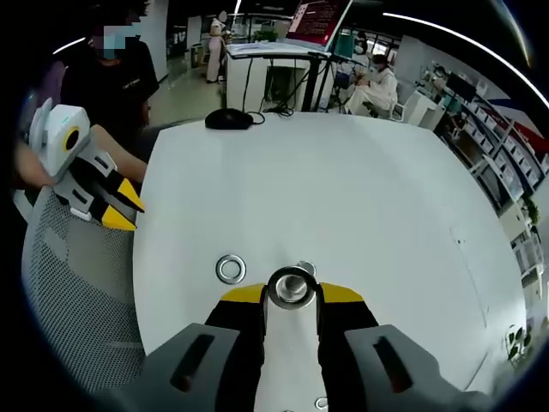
- Q: distance between the washer at (292,287) and the spot at (195,313)? Give it in centimetres. Number only.
= 12.6
- Which one is deeper in the image, the washer at (292,287) or the spot at (189,217)?
= spot at (189,217)
- So how far away from us is the spot at (324,138) in this picture? Give it in centimetres. Number only.
= 39.0
- What's the depth of the spot at (260,138) in this frame? Give it in centimetres. Number only.
= 35.8
- Estimate the real-world distance between the spot at (324,138) and the spot at (260,138). Give it in centimetres. Number only.
= 14.7
- Looking at this photo, what's the depth of the spot at (195,313)? Give it in centimetres. Number only.
= 15.9
